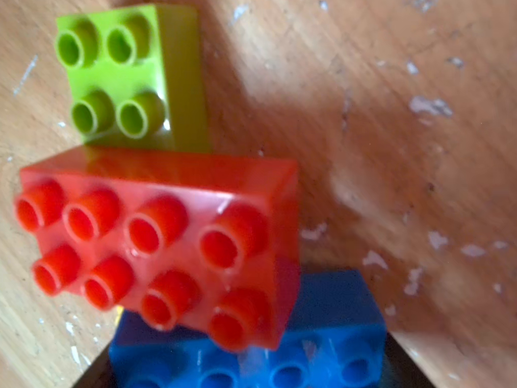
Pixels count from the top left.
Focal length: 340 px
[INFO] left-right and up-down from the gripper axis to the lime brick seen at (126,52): Left by 32 mm, up by 72 mm
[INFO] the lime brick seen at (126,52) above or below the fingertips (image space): Above
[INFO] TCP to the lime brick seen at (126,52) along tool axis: 23 mm
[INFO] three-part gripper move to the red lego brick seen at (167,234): Left by 18 mm, up by 45 mm, back by 9 mm
